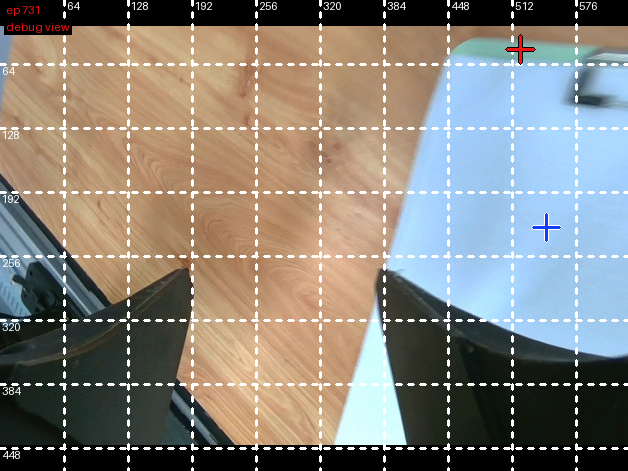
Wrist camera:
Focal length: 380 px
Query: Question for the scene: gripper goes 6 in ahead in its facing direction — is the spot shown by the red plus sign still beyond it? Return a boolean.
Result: false
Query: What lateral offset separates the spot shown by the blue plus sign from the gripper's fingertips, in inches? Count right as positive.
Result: +5.6
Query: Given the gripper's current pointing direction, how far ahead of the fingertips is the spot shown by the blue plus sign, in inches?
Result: 1.9
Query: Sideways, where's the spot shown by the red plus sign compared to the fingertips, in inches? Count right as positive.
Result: +4.8
